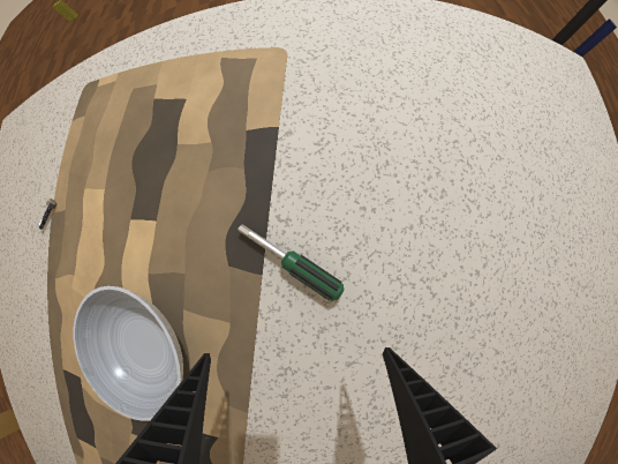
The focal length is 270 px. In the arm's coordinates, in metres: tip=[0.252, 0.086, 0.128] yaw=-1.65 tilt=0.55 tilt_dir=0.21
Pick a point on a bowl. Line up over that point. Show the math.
Bowl: at (127, 351)
Where the gripper would land: (306, 316)
Offset right in the image: about -0.184 m
Offset up in the image: about -0.049 m
Image right, in the arm's axes = (cos(yaw), sin(yaw)) = (cos(-1.65), sin(-1.65)) = (-0.079, -0.997)
Image up, in the arm's axes = (-sin(yaw), cos(yaw)) = (0.997, -0.079)
Move = offset right * image right + offset up * image up = -0.184 * (-0.079, -0.997) + (-0.049) * (0.997, -0.079) = (-0.034, 0.187) m
New position = tip + move = (0.252, 0.086) + (-0.034, 0.187) = (0.218, 0.273) m
Distance to move = sqrt((-0.034)^2 + 0.187^2) = 0.190 m
Already lined up (within 0.02 m)? 0.190 >= 0.02, so no
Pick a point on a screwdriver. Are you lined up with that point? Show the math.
Screwdriver: at (301, 268)
Where the gripper would land: (306, 316)
Offset right in the image: about -0.003 m
Offset up in the image: about 0.042 m
Image right, in the arm's axes = (cos(yaw), sin(yaw)) = (cos(-1.65), sin(-1.65)) = (-0.079, -0.997)
Image up, in the arm's axes = (-sin(yaw), cos(yaw)) = (0.997, -0.079)
Move = offset right * image right + offset up * image up = -0.003 * (-0.079, -0.997) + 0.042 * (0.997, -0.079) = (0.042, 0.000) m
New position = tip + move = (0.252, 0.086) + (0.042, 0.000) = (0.294, 0.086) m
Distance to move = sqrt(0.042^2 + 0.000^2) = 0.042 m
Lined up (within 0.02 m)? 0.042 >= 0.02, so no
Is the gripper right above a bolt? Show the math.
Bolt: at (51, 207)
Where the gripper would land: (306, 316)
Offset right in the image: about -0.313 m
Offset up in the image: about 0.116 m
Image right, in the arm's axes = (cos(yaw), sin(yaw)) = (cos(-1.65), sin(-1.65)) = (-0.079, -0.997)
Image up, in the arm's axes = (-sin(yaw), cos(yaw)) = (0.997, -0.079)
Move = offset right * image right + offset up * image up = -0.313 * (-0.079, -0.997) + 0.116 * (0.997, -0.079) = (0.140, 0.303) m
New position = tip + move = (0.252, 0.086) + (0.140, 0.303) = (0.392, 0.389) m
Distance to move = sqrt(0.140^2 + 0.303^2) = 0.334 m
Lined up (within 0.02 m)? 0.334 >= 0.02, so no
